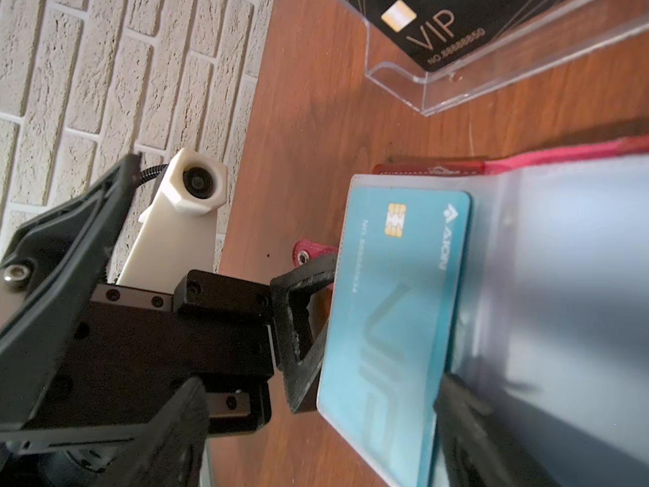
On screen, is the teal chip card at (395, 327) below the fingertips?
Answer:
no
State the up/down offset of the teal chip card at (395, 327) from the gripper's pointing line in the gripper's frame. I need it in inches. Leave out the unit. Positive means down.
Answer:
-0.3
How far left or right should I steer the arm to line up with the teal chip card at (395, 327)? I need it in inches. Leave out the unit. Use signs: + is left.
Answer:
-1.0
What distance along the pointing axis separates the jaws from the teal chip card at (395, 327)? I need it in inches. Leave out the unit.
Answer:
0.6
